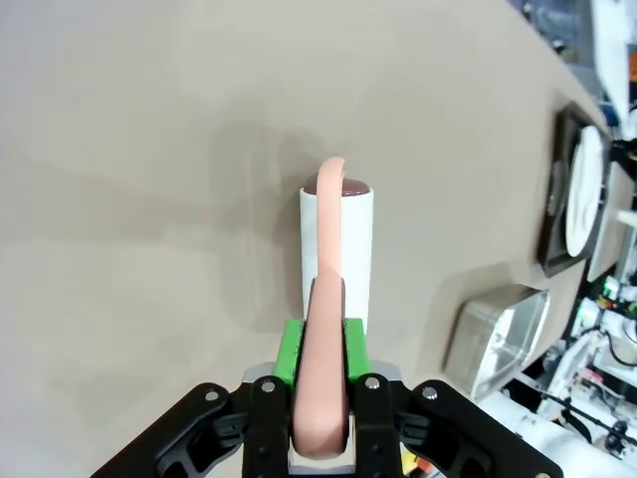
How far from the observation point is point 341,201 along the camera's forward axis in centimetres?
17.6

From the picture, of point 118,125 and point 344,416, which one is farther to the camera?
point 118,125

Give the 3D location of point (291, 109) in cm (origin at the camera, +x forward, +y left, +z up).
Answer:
(21.3, 1.6, 8.4)

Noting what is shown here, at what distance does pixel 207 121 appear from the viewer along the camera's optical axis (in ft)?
0.614

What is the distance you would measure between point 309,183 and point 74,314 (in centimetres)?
16.7

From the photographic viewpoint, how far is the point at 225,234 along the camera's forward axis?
0.212 meters

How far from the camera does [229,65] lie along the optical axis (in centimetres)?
18.4

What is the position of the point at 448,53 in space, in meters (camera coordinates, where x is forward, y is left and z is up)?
(0.280, -0.118, 0.172)

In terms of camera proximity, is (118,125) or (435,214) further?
(435,214)

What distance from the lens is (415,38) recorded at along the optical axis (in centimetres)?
25.4

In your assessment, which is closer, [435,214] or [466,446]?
[466,446]

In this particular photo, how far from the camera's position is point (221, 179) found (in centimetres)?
20.2

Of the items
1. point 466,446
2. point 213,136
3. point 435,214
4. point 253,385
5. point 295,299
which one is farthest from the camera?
point 435,214

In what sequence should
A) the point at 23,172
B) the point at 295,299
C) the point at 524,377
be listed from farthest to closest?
the point at 524,377
the point at 295,299
the point at 23,172

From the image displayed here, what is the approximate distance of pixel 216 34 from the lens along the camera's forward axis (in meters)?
0.173

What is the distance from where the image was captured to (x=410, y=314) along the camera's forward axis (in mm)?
342

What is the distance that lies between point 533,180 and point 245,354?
44.0cm

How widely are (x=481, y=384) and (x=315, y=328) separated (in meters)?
0.380

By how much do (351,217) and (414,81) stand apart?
0.148 m

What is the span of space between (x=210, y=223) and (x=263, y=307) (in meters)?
0.071

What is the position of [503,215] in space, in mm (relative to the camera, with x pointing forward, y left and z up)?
(405, -228, 36)

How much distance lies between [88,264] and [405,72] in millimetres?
259

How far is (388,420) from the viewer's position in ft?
0.290
